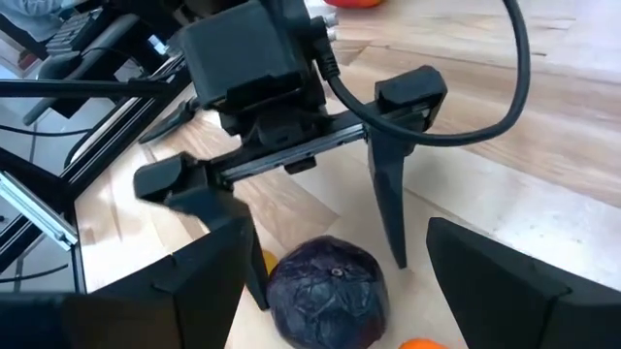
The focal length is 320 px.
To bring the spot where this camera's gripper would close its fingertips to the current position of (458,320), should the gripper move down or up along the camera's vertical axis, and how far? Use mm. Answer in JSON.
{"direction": "down", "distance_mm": 22}

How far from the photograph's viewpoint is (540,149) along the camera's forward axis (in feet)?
0.620

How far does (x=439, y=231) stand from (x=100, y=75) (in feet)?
2.893

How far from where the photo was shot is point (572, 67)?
0.208 meters

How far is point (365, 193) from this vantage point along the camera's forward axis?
0.765ft

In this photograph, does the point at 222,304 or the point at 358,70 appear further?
the point at 358,70

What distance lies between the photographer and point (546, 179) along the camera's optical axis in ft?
0.584

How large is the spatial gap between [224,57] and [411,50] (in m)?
0.221

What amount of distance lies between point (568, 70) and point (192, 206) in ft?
0.833

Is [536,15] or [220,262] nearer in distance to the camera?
[220,262]

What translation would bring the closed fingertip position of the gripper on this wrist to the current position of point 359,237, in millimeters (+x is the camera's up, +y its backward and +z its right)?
(-22, -107, 22)

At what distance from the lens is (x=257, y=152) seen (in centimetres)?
18.4

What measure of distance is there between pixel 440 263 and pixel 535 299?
0.036 m

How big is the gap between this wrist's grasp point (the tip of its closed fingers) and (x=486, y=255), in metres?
0.046

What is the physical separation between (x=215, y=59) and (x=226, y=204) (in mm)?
80

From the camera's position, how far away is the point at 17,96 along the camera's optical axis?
39.5cm

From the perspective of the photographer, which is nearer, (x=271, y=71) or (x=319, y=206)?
(x=271, y=71)

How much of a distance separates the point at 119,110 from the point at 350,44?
426 mm

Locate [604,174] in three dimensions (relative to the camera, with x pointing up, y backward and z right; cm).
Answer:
(0.2, -16.6, 15.5)

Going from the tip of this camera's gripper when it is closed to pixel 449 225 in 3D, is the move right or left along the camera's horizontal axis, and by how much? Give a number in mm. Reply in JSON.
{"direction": "right", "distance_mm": 32}

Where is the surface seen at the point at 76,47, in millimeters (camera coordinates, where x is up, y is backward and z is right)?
(326, -789, -594)

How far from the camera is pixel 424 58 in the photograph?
28.1 centimetres

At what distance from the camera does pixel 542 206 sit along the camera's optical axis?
172mm

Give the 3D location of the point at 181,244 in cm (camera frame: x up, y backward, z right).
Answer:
(-6.5, -30.2, -12.5)

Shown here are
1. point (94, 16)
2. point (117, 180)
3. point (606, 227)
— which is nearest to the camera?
point (606, 227)

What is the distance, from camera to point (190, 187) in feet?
0.563

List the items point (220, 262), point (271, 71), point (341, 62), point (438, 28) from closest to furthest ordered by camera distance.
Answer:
point (220, 262)
point (271, 71)
point (438, 28)
point (341, 62)
